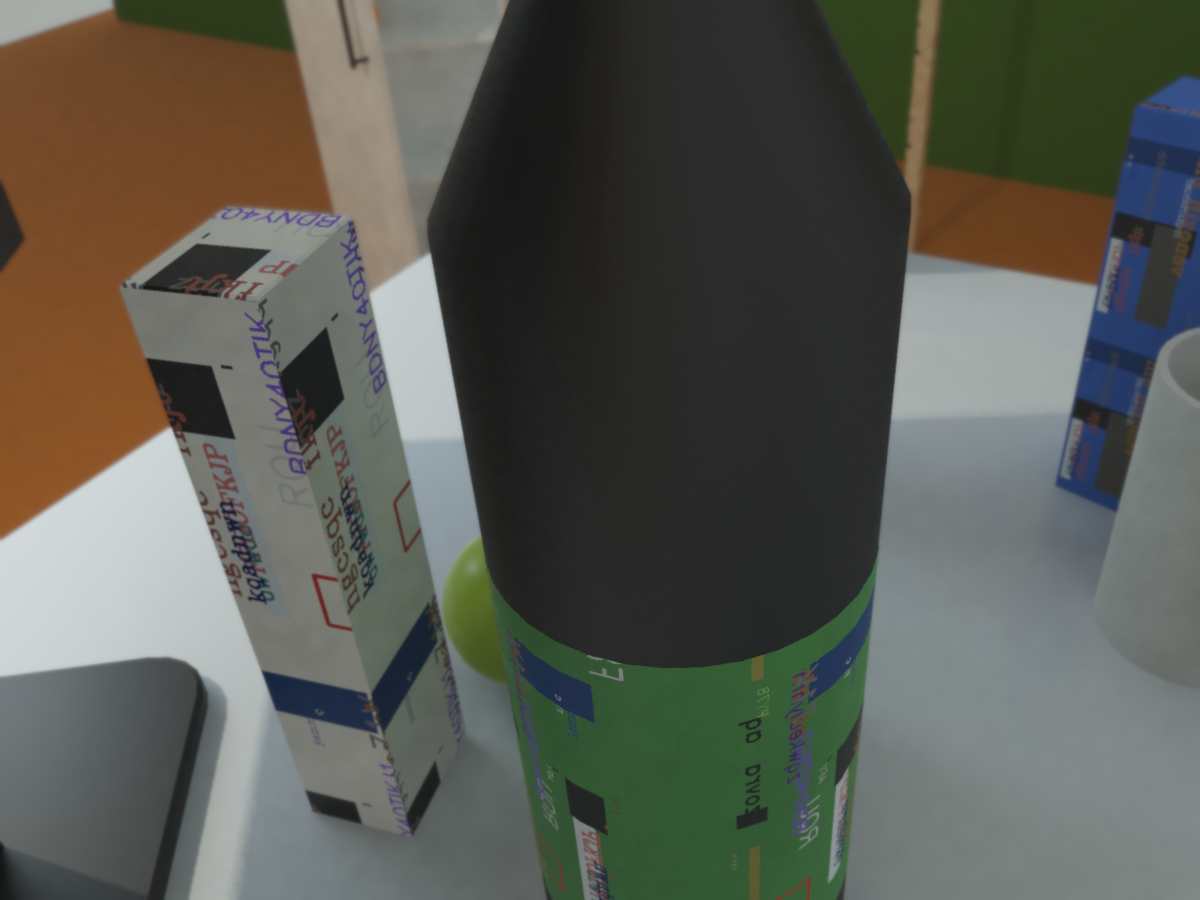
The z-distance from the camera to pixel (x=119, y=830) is 14.5 in.
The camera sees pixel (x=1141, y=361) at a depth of 17.0 in.
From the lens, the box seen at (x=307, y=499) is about 11.2 in away.
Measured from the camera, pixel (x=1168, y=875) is 13.3 in away.
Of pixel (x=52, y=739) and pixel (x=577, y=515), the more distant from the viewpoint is pixel (x=52, y=739).
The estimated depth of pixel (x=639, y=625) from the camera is 8.2 in.
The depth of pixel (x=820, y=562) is 8.2 in.
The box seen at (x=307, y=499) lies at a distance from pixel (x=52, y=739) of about 7.6 in.
